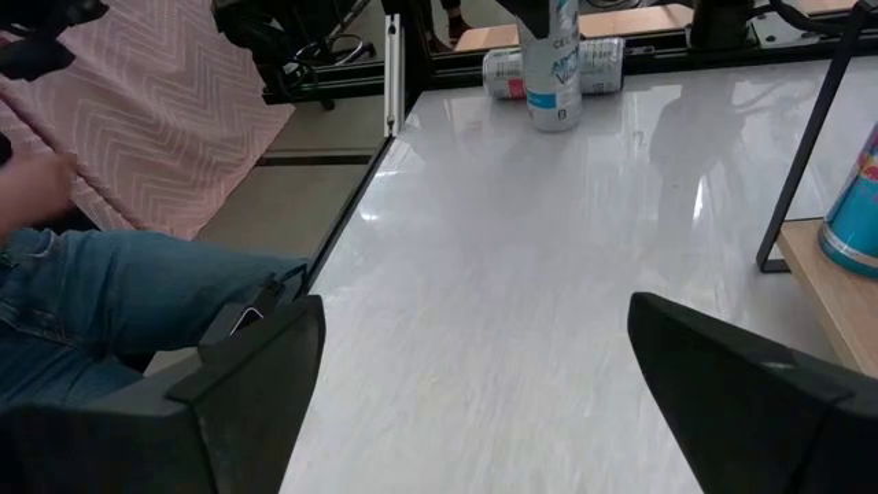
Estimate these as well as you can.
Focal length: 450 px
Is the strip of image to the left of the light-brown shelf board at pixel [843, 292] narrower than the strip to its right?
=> no
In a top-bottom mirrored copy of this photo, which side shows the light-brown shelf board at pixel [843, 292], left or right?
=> right
